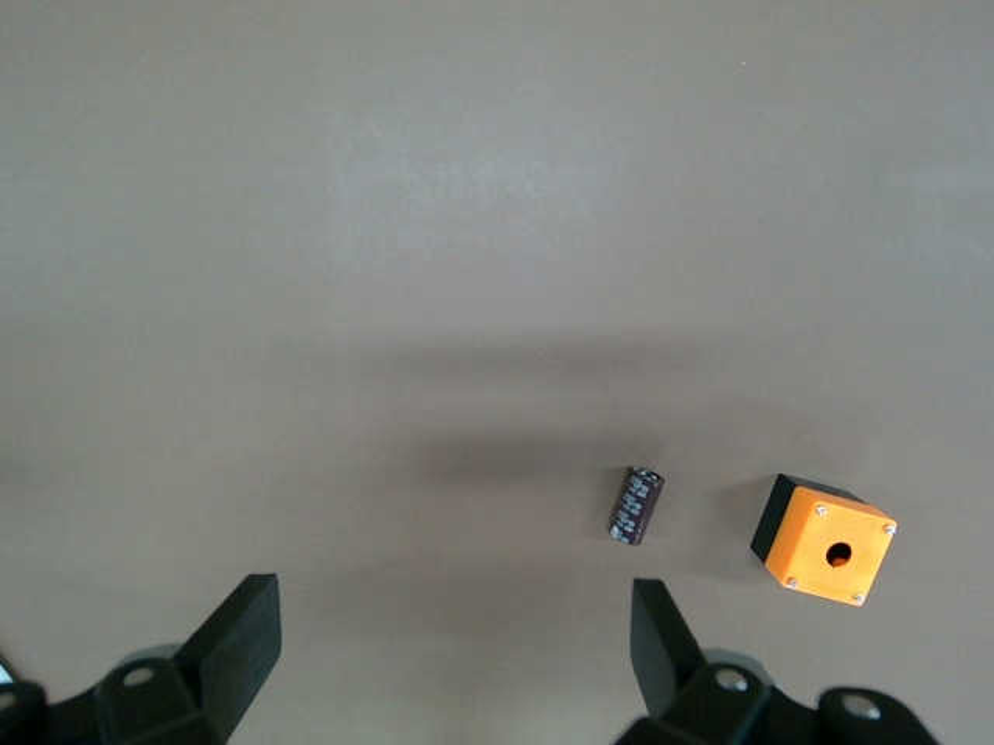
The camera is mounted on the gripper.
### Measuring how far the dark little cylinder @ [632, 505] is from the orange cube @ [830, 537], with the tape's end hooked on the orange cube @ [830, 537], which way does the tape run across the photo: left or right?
left

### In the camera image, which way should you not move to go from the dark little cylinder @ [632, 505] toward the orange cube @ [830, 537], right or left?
left

